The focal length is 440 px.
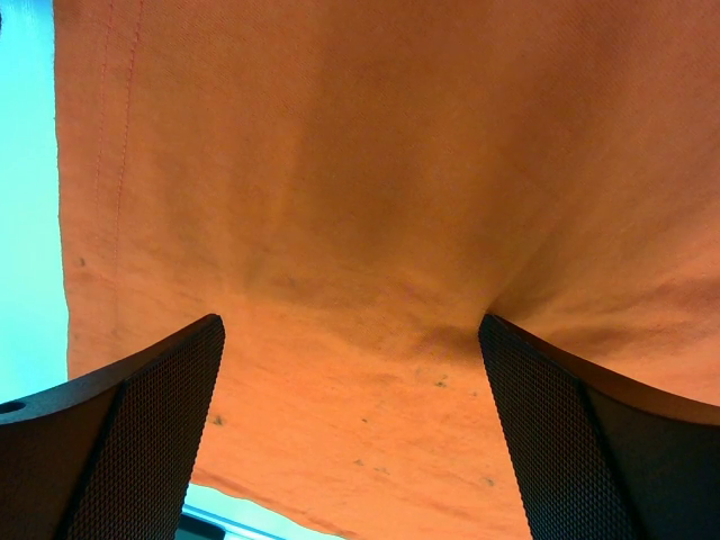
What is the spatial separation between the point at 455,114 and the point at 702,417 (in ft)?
0.258

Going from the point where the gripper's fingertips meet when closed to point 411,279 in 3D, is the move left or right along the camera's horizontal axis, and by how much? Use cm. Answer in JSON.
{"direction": "right", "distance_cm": 2.0}

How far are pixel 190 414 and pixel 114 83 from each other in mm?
93

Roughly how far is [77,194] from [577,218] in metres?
0.157

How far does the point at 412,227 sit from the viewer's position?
0.427 feet

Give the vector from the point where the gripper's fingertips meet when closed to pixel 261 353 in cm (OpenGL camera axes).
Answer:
(-3.8, -1.6, -3.5)

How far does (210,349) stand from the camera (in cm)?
13.9

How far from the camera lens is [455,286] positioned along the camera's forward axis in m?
0.141

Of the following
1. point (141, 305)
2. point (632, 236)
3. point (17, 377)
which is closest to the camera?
point (632, 236)

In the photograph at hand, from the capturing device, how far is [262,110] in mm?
116

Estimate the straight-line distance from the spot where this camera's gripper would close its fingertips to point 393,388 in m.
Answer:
0.047

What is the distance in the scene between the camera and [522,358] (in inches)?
4.67

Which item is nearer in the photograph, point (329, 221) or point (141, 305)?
point (329, 221)

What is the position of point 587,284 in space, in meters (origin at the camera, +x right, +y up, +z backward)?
(0.067, -0.003, -0.131)

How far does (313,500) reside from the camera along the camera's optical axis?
0.270m

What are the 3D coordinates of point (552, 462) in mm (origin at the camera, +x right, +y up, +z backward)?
(44, -44, -101)

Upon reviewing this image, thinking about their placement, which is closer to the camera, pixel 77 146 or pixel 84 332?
pixel 77 146

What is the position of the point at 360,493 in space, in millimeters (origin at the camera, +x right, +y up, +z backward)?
(0, -126, -251)

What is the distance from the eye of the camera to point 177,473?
113 mm

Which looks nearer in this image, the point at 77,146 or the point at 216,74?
the point at 216,74

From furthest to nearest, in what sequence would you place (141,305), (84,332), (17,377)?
(17,377)
(84,332)
(141,305)

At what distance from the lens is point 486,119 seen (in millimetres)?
107

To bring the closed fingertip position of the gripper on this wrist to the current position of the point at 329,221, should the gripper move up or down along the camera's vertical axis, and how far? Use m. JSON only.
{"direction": "up", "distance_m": 0.034}

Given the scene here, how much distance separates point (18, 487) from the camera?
2.40 inches

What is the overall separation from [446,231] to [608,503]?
0.076 meters

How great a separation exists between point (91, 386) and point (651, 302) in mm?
147

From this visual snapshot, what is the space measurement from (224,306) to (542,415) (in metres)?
0.118
